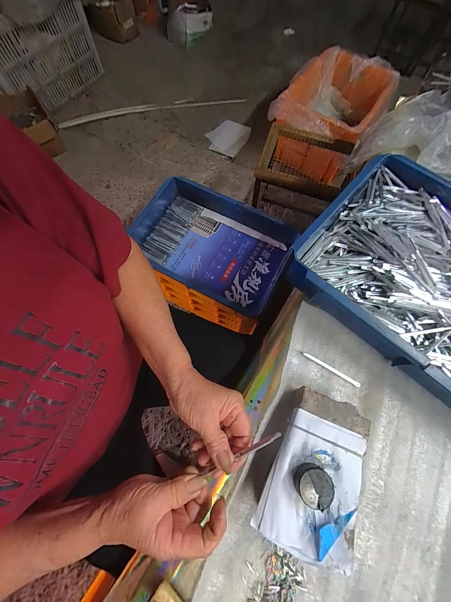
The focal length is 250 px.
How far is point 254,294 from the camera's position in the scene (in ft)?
2.248

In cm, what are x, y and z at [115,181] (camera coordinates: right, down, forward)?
(-46.9, -50.5, 104.7)

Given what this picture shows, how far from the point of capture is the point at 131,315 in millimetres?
301

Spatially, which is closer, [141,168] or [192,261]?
[192,261]

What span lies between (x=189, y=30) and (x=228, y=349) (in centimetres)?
144.2

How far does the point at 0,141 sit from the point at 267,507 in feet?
1.334

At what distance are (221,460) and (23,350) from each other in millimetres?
200

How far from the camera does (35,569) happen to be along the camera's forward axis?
8.80 inches

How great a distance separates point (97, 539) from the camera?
0.228 m

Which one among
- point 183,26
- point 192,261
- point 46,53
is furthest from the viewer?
point 183,26

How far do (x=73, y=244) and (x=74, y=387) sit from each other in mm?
135

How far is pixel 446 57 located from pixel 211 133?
3.977ft

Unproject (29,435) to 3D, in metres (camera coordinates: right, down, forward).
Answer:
(-0.163, 0.111, 0.204)

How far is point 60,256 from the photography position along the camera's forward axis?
20.8cm

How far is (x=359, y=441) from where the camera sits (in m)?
0.297

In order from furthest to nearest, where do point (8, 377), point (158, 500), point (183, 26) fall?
point (183, 26) > point (158, 500) > point (8, 377)

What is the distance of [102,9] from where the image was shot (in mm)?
1100

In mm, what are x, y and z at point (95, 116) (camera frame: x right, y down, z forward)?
(-572, -811, 1087)

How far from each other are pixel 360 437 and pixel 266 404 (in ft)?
0.388

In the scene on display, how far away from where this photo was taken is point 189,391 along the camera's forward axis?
26.5cm

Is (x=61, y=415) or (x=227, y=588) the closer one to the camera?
(x=61, y=415)

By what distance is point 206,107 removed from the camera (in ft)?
3.864

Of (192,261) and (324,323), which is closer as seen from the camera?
(324,323)
